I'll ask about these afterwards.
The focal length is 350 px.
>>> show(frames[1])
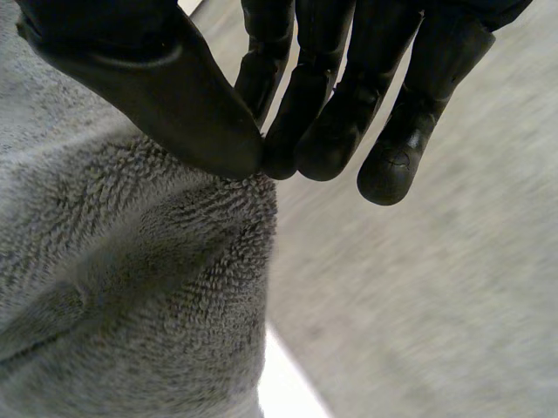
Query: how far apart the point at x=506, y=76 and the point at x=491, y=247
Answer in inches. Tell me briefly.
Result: Around 11.4 inches.
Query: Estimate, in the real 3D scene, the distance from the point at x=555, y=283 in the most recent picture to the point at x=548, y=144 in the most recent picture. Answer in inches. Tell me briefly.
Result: 8.4 inches
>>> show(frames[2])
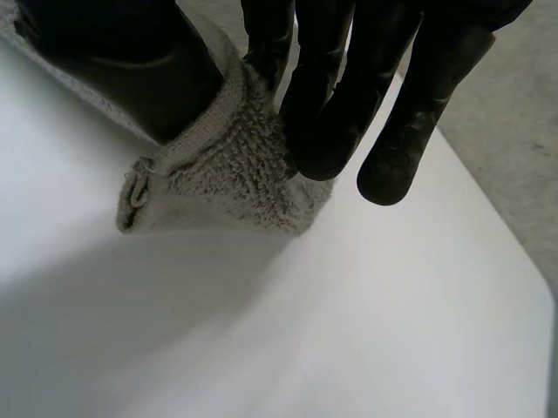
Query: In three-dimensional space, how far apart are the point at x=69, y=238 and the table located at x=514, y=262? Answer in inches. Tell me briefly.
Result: Roughly 24.6 inches.
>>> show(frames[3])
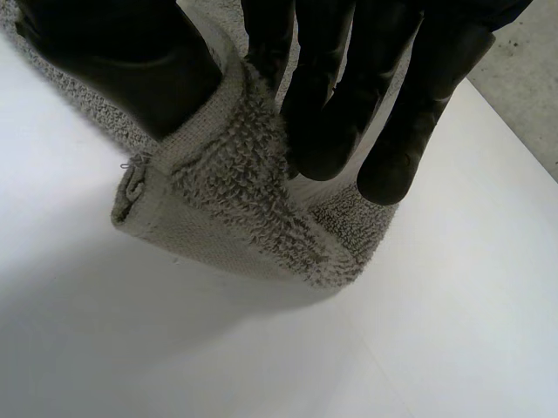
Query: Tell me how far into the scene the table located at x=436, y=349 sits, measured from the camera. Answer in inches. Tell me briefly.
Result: Around 8.4 inches.
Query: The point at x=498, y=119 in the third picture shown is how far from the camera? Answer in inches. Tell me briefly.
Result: Approximately 21.8 inches.
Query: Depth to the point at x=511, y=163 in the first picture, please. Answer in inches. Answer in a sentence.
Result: That's 21.8 inches.
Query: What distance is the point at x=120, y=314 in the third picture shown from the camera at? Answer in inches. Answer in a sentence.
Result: It's 5.5 inches away.
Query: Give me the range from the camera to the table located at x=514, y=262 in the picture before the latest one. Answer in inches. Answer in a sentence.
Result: That's 21.8 inches.
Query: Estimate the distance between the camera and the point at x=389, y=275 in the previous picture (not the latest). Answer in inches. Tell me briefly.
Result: Maybe 13.2 inches.
